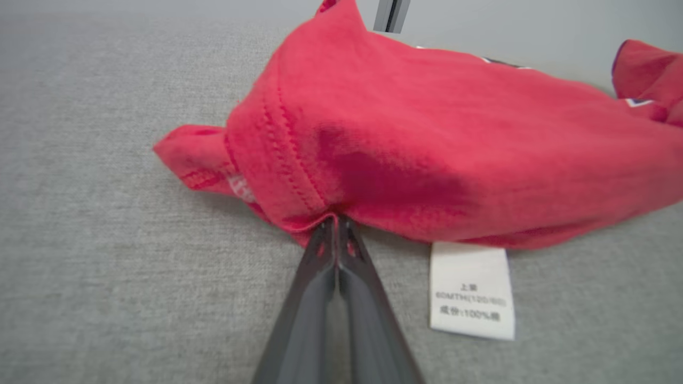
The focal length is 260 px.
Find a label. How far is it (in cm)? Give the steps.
Location: (472, 291)
Opposite edges: (471, 336), (474, 245)
Size in the image = sqrt((474 - 471)^2 + (336 - 245)^2) = 91 px
True size ≈ 3.4 cm
Depth = focal length * true size / size in the image = 260 * 3.4 / 91 = 9.7 cm
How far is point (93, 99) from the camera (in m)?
0.128
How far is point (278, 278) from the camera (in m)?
0.088
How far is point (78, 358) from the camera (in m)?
0.066
